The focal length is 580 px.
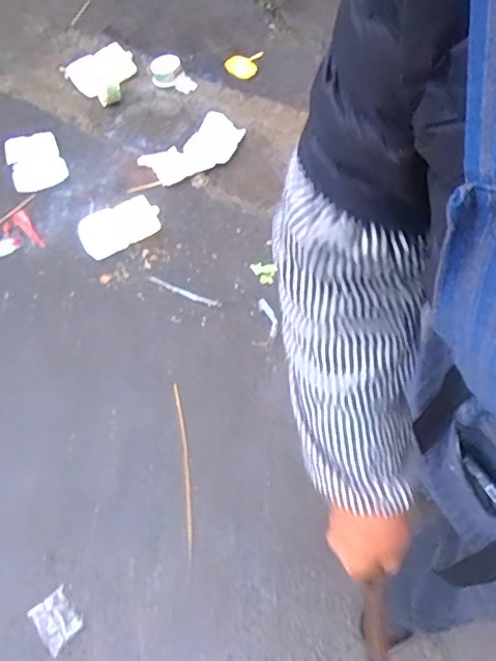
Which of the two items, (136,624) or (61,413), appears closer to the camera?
(136,624)

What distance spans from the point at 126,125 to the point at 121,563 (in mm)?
1470

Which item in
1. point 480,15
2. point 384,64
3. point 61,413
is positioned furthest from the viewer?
point 61,413

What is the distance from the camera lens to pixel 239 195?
176.3 cm

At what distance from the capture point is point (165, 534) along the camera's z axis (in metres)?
1.279

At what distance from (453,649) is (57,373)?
1.033 metres

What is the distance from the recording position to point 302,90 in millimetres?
2059

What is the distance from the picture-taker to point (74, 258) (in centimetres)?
169.9

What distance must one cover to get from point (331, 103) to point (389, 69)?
2.39 inches

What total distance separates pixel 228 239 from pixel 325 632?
99.0 cm

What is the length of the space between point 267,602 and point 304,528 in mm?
151

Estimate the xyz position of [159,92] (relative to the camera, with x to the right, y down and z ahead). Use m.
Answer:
(-0.331, -0.894, 2.127)

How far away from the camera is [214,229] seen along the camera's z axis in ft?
5.554

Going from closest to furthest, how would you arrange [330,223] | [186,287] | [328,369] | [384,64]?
[384,64]
[330,223]
[328,369]
[186,287]

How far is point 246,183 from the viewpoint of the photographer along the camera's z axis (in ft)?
5.871

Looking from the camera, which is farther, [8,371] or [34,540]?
[8,371]

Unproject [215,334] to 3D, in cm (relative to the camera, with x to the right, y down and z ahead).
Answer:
(-8.0, 0.5, 150.3)

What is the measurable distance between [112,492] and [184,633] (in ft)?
1.039

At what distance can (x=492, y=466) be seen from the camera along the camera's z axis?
45.6 centimetres

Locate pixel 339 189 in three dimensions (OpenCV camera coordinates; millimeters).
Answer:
(54, -83, 333)

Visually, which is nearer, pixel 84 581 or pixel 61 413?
pixel 84 581

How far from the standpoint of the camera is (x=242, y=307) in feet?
5.013

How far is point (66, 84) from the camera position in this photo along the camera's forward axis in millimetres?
2297
